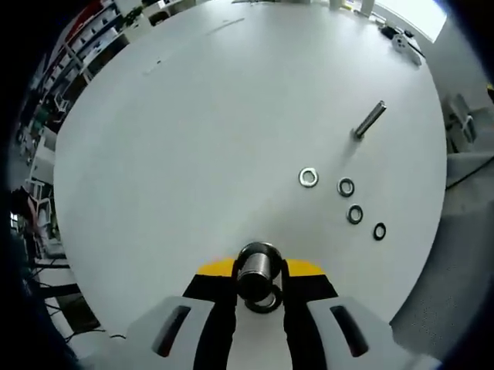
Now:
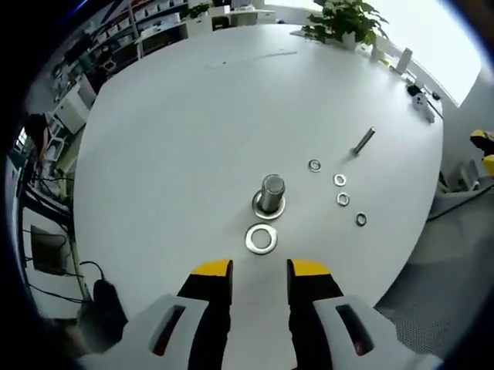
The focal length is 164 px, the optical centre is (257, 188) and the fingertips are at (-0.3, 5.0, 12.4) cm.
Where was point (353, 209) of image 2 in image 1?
[369, 221]
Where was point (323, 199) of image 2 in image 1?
[329, 222]
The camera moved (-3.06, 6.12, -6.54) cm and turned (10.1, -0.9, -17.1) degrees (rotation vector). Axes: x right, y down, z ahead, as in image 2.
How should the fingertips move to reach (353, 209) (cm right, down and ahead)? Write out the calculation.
In image 1: (369, 221)
Lens distortion: too large to triangulate
Depth by eye ≈ 19.1 cm
Right of the camera ≈ 12.9 cm
Down from the camera ≈ 2.9 cm
Offset = (right, down, depth) - fingertips = (12.9, 2.9, 19.1) - (-0.3, 5.0, 12.4) = (13.2, -2.1, 6.7) cm
Between the fingers? no
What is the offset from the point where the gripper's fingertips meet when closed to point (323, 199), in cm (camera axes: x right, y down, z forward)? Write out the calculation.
In image 1: (329, 222)
Lens distortion: small
Without the rotation = (329, 222) rotated by (-10.1, 0.9, 17.1) degrees = (318, 276)
Parallax in y = 276 - 199 = 77 px
Pixels from centre = 276 - 188 = 88 px
Depth = (focal length * move down - pixels from centre * move ahead) / parallax = (164 * 6.12 - 88 * (-6.54)) / 77 = (1003.68 - (-575.52)) / 77 = 1579.2 / 77 = 20.5 cm
Right of the camera ≈ 8.8 cm
Down from the camera ≈ 1.5 cm
Offset = (right, down, depth) - fingertips = (8.8, 1.5, 20.5) - (-0.3, 5.0, 12.4) = (9.1, -3.5, 8.1) cm
Between the fingers? no
